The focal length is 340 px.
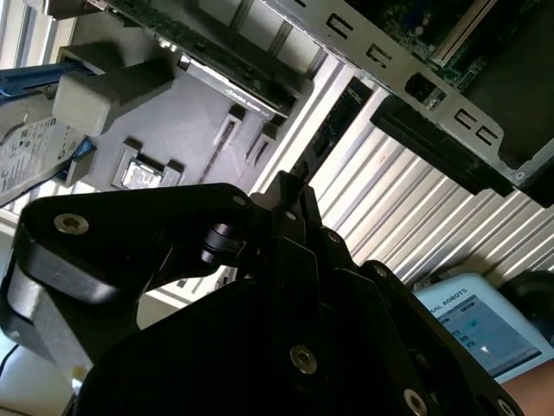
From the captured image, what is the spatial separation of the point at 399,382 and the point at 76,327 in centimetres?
6.2

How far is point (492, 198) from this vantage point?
371 millimetres

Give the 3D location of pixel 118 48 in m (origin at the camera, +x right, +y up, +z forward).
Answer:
(-0.141, 0.142, 0.304)

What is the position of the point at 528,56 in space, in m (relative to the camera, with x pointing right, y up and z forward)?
(0.193, 0.115, 0.260)

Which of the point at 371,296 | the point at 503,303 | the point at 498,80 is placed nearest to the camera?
the point at 371,296

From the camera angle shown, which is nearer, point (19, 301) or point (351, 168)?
point (19, 301)

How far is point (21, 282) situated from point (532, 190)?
22.3 cm

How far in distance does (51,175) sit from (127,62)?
4.89 inches

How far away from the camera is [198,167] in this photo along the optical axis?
357mm

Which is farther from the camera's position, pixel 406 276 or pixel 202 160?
pixel 406 276

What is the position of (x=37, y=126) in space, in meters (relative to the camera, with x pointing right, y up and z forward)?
(-0.176, 0.059, 0.250)

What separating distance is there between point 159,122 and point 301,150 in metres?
0.14

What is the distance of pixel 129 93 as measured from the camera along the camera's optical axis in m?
0.23

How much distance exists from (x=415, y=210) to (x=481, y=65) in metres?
0.15

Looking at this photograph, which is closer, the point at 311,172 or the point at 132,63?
the point at 311,172

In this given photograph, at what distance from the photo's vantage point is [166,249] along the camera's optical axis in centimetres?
9.2

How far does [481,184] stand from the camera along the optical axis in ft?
0.68

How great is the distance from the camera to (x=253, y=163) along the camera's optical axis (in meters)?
0.35

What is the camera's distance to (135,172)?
0.35 meters

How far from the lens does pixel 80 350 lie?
0.06 meters

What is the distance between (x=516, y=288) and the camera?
42.8 centimetres

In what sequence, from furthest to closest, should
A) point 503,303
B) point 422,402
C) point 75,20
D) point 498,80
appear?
point 503,303 > point 75,20 > point 498,80 > point 422,402

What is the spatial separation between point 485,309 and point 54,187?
20.55 inches
